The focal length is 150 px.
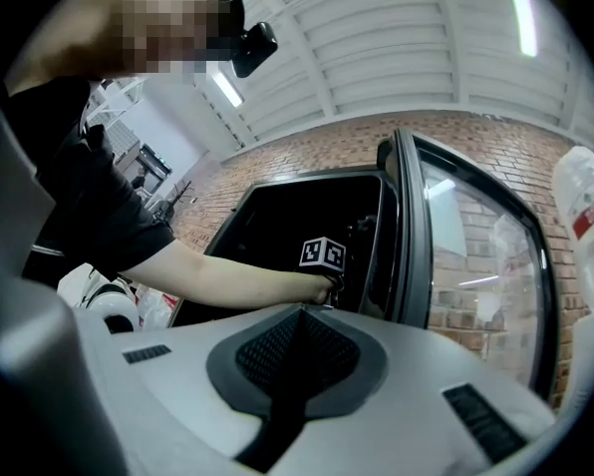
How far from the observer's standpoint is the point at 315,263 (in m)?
0.307

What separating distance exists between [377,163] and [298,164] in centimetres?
99.4

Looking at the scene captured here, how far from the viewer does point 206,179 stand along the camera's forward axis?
218.8cm

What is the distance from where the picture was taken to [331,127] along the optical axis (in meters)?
1.235

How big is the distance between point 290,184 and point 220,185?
1.740 meters

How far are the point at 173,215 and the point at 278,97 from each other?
95.58 inches

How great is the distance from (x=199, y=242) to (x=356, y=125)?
171.4 centimetres

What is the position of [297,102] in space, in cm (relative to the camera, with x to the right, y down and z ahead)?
(-0.5, -167.6, 144.9)

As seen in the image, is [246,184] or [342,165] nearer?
[342,165]

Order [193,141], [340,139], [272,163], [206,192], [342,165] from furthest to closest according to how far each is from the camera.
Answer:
[193,141], [206,192], [272,163], [340,139], [342,165]

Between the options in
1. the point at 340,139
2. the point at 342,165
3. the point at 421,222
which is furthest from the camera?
the point at 340,139

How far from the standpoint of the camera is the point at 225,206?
1.288 m

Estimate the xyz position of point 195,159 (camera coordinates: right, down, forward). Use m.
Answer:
(-2.826, -2.141, 3.393)

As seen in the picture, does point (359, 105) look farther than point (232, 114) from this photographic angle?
No

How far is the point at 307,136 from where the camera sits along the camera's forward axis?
1338 millimetres

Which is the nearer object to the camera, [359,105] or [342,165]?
[342,165]

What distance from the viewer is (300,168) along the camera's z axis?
105.3cm

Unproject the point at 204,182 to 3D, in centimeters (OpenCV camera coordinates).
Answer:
(-152.7, -90.1, 215.6)

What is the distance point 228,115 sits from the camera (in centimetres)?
186.8

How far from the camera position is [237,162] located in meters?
1.887

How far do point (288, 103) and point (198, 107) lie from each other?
161.8cm

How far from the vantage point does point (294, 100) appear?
4.720ft

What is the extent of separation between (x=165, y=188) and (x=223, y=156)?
2.495 metres
